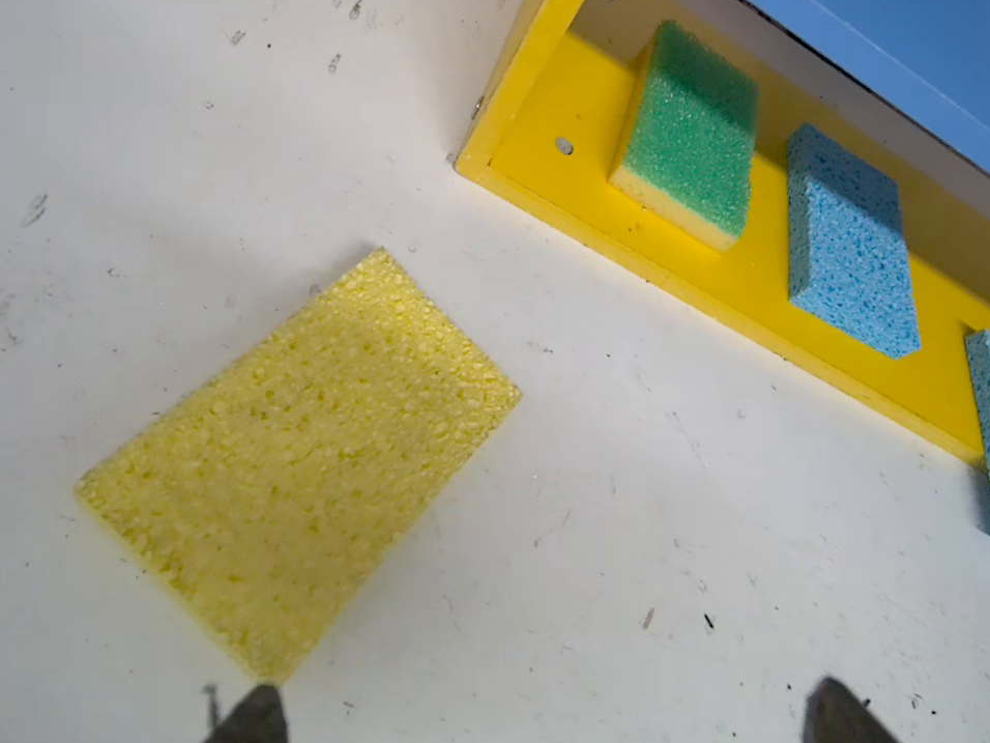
After flipping this image so top swaps with bottom, is the blue sponge at (847, 234) on the left or right? Answer: right
If the arm slides the green sponge at (688, 135) to the left in the image, does that move it toward or away from the blue sponge at (847, 234)? Answer: away from
If the yellow sponge at (267, 493) were moved to the other side of the green sponge at (688, 135), which way would it travel in the picture, right or left? Answer: right
Suppose the image is cut down the middle and the two halves trade places. Would the yellow sponge at (267, 493) then sit in the right-hand half? Answer: yes
Looking from the bottom of the picture upward, is the yellow sponge at (267, 493) seen later than the blue sponge at (847, 234)? Answer: no
